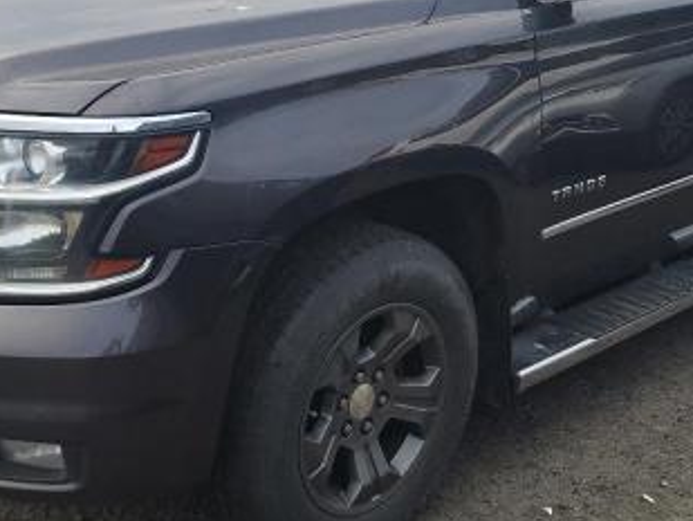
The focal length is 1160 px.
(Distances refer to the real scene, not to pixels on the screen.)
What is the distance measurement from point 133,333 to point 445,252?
3.70 ft

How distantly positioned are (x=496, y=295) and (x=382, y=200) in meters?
0.54

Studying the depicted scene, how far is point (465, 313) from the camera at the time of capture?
3.04m

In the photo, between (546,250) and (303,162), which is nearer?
(303,162)

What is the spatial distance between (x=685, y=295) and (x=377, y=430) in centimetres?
148

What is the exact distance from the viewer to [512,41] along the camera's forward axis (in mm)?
3025

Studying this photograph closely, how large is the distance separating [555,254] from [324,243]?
92 centimetres

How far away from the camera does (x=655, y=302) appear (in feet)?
12.6

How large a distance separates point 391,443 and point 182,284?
96cm

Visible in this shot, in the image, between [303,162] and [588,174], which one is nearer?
[303,162]

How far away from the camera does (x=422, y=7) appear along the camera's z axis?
2.91m

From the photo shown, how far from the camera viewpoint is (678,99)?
3660 millimetres

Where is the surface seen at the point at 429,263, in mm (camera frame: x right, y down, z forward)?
(207, 7, 2894)

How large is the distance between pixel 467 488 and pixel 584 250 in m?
0.78

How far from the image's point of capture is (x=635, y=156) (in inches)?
139

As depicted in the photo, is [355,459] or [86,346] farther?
[355,459]

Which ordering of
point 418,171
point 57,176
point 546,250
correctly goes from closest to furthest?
point 57,176 < point 418,171 < point 546,250

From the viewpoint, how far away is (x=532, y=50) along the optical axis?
308 centimetres

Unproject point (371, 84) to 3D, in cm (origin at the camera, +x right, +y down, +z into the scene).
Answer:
(6, -41, 269)

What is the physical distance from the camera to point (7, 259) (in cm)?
231

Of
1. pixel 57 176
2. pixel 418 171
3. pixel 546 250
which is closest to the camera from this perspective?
pixel 57 176

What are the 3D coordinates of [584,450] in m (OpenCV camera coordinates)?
(0.74, 0.59, 3.68)

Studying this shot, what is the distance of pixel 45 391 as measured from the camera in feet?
7.57
